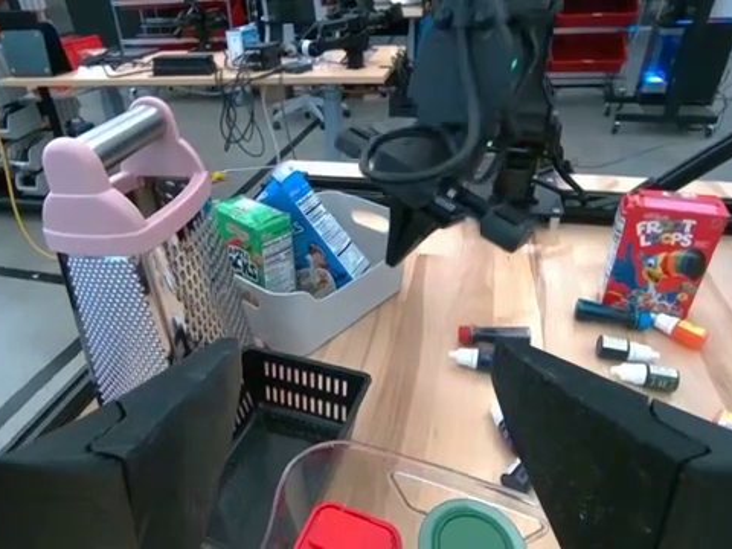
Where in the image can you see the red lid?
(345, 529)

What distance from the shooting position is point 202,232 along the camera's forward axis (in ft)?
1.166

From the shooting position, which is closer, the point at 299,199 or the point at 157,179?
the point at 157,179

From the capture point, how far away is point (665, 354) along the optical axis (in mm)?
473

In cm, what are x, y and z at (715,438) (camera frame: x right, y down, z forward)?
(4.4, 2.1, 6.6)

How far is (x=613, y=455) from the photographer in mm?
71

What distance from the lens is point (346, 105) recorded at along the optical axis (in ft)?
12.393

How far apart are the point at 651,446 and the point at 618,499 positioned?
1.2 centimetres

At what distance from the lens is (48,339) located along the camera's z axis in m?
1.790

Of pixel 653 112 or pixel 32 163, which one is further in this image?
pixel 653 112

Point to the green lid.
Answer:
(482, 529)

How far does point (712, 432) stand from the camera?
6.7cm

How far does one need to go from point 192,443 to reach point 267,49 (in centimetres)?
226.0

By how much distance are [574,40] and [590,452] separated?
462.9 cm

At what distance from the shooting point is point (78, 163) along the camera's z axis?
0.262m

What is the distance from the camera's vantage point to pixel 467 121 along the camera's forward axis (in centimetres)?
31.2

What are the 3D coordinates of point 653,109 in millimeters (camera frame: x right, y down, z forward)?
(2137, -1237, 3860)

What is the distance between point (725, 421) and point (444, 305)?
0.252 meters

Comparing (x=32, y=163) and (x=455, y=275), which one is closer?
(x=455, y=275)
